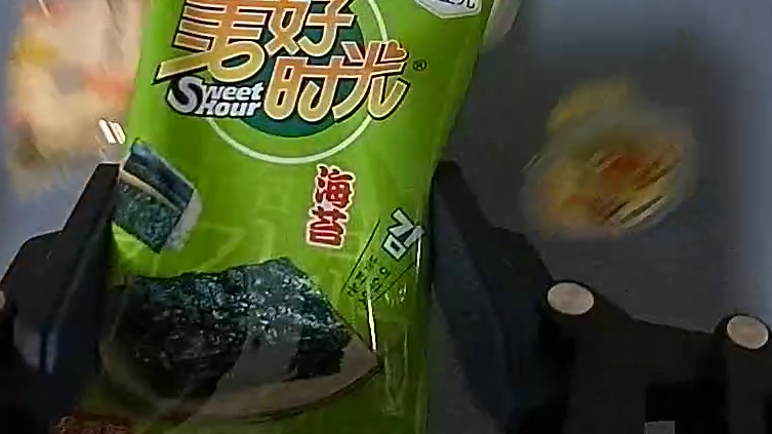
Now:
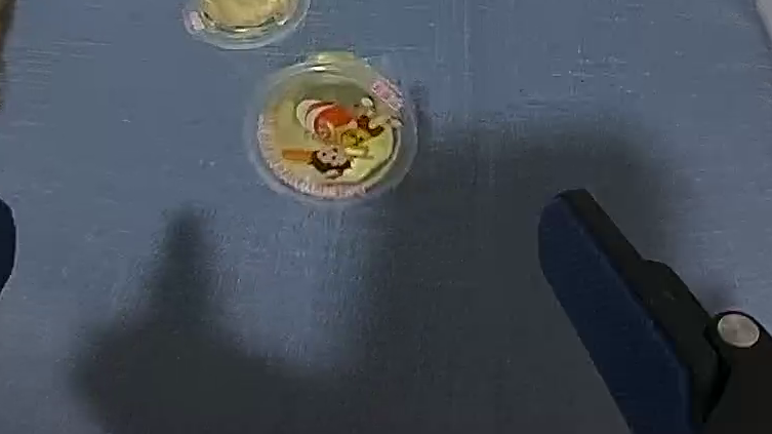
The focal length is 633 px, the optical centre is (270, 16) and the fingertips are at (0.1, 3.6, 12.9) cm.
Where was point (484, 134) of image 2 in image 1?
[750, 157]
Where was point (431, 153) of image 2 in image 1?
[704, 180]
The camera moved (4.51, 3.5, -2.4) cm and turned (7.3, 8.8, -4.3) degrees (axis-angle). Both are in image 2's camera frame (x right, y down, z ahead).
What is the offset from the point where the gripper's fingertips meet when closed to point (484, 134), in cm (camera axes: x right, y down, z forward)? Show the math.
Match in image 1: (750, 157)
Lens distortion: too large to triangulate
Estimated depth ≈ 18.7 cm
Right of the camera ≈ 6.7 cm
Down from the camera ≈ 3.7 cm
From the fingertips = (right, down, depth) − fingertips = (6.7, 3.7, 18.7) − (0.1, 3.6, 12.9) = (6.6, 0.1, 5.8) cm
Between the fingers? no
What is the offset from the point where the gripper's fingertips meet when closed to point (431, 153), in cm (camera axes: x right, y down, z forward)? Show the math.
Match in image 1: (704, 180)
Lens distortion: too large to triangulate
Estimated depth ≈ 18.6 cm
Right of the camera ≈ 4.9 cm
Down from the camera ≈ 4.2 cm
From the fingertips = (right, down, depth) − fingertips = (4.9, 4.2, 18.6) − (0.1, 3.6, 12.9) = (4.8, 0.6, 5.7) cm
Between the fingers? no
